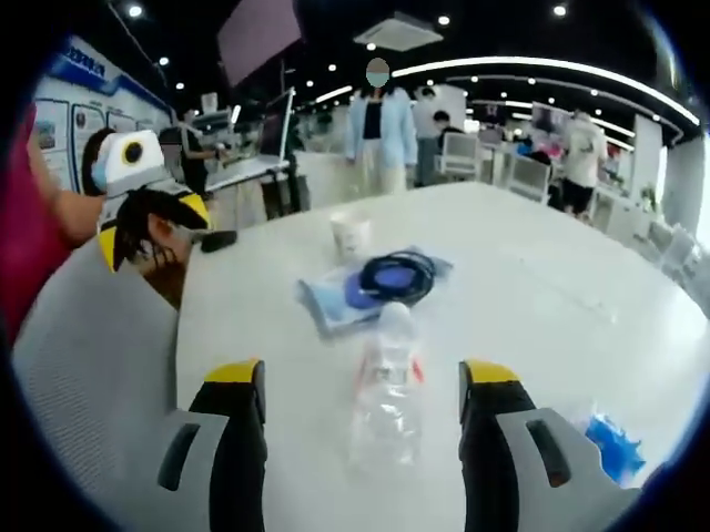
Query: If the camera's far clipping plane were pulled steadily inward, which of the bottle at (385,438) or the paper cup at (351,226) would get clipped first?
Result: The paper cup
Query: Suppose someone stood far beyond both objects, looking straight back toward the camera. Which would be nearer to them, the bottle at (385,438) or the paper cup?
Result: The paper cup
